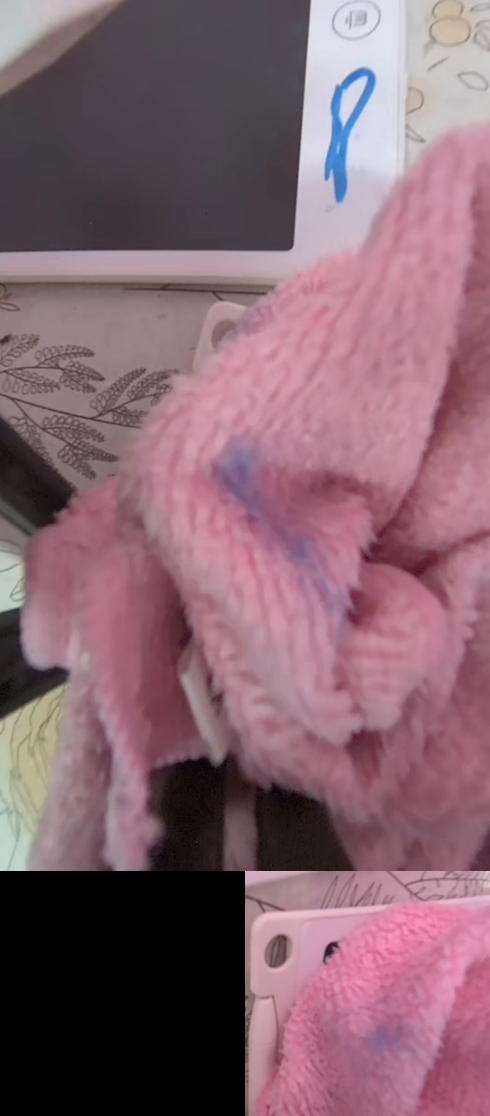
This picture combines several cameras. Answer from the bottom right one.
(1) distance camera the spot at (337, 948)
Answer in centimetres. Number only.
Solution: 7.3
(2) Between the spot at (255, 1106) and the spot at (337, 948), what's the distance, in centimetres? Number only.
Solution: 4.5
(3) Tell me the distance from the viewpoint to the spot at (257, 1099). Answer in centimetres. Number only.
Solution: 7.4
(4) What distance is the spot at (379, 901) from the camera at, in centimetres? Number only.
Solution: 7.9
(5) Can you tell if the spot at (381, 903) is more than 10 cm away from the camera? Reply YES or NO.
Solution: NO
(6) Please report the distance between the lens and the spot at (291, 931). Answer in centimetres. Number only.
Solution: 6.2
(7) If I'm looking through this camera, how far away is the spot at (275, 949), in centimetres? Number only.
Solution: 6.3
